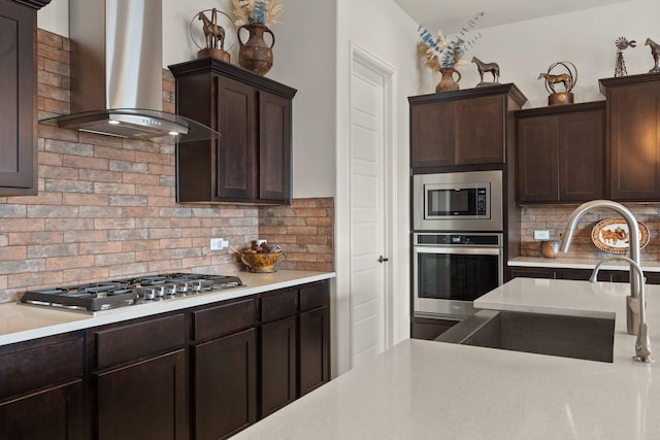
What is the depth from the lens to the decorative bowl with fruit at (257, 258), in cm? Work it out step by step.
Edges: (238, 255), (282, 255)
Actual size across the line of sight ~ 31.3 cm
Size in pixels = 282 - 238 = 44 px
Focal length ~ 520 px
Depth = focal length * actual size / size in pixels = 520 * 31.3 / 44 = 369.9 cm
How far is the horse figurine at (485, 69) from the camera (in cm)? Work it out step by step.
Edges: (473, 56), (498, 81)
Actual size across the line of sight ~ 33.7 cm
Size in pixels = sqrt((498 - 473)**2 + (81 - 56)**2) = 35 px
Depth = focal length * actual size / size in pixels = 520 * 33.7 / 35 = 500.7 cm
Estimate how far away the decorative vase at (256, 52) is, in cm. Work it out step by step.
Edges: (257, 23), (257, 74)
Actual size across the line of sight ~ 35.5 cm
Size in pixels = 74 - 23 = 51 px
Depth = focal length * actual size / size in pixels = 520 * 35.5 / 51 = 362.0 cm
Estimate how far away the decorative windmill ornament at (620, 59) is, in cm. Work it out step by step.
Edges: (623, 36), (622, 76)
Actual size across the line of sight ~ 35.3 cm
Size in pixels = sqrt((623 - 622)**2 + (76 - 36)**2) = 40 px
Depth = focal length * actual size / size in pixels = 520 * 35.3 / 40 = 458.9 cm
